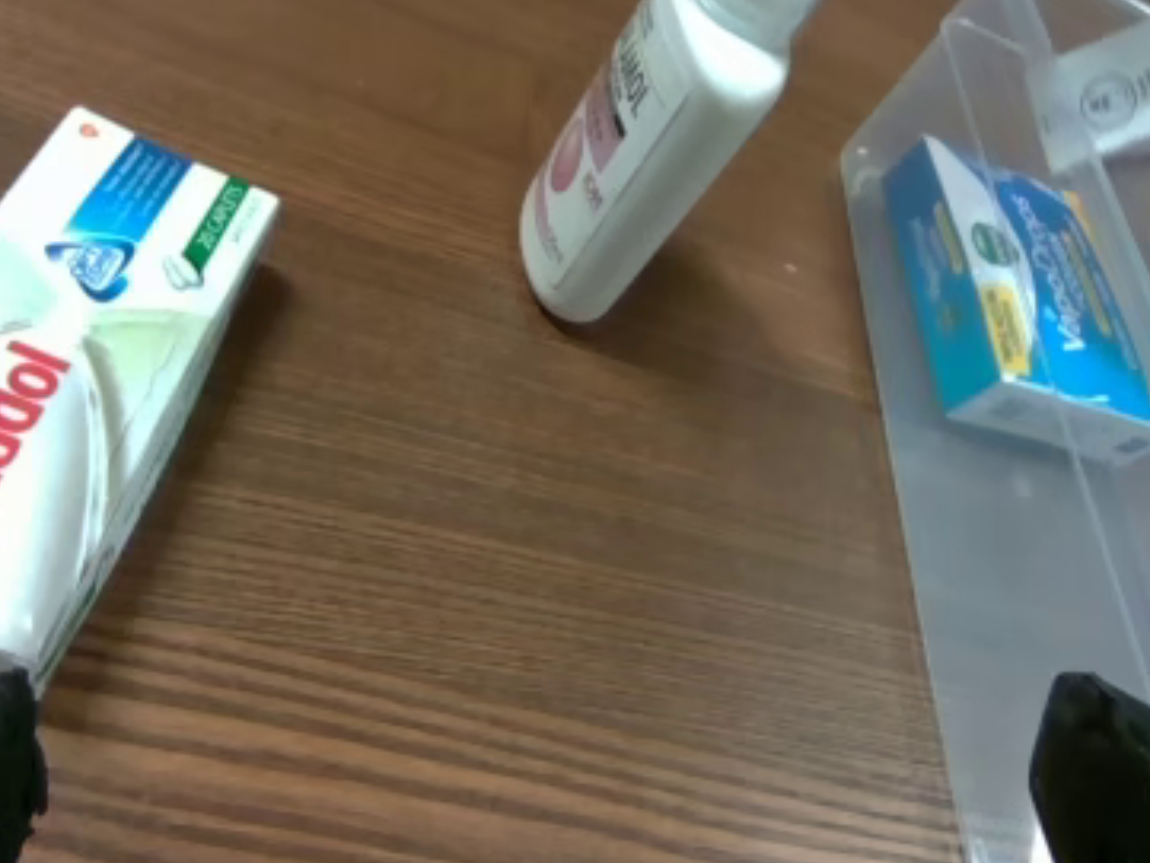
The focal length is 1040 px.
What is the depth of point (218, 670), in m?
0.206
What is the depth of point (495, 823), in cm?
21.3
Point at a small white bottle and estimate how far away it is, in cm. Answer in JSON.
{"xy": [686, 87], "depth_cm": 23.3}
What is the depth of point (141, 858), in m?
0.183
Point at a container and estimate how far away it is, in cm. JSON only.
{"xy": [1148, 562], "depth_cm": 23.0}
